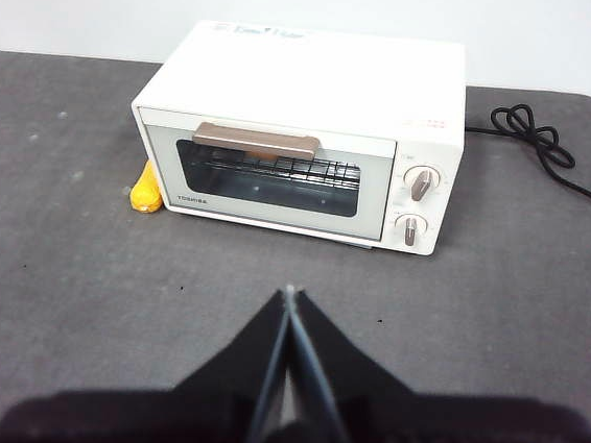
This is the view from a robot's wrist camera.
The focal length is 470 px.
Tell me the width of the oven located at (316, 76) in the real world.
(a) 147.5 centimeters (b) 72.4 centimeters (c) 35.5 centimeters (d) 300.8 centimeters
c
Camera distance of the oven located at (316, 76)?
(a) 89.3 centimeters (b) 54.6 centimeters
b
